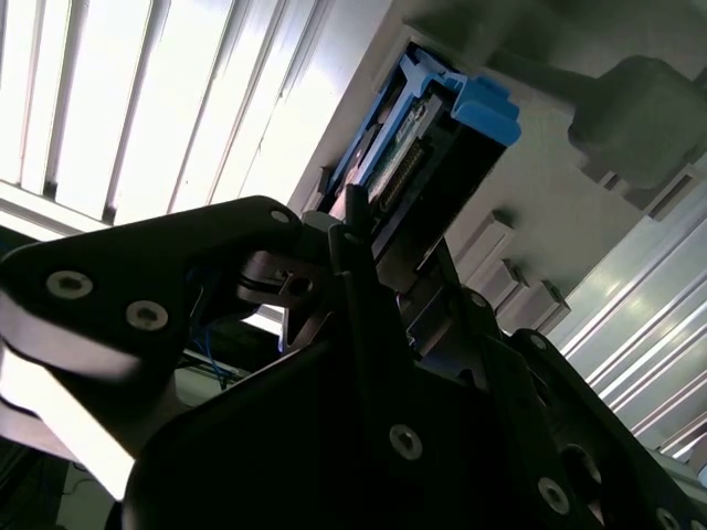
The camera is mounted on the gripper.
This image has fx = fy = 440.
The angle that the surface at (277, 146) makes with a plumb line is 90 deg.
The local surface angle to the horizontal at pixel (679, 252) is 1 deg.
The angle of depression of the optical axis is 59 deg.
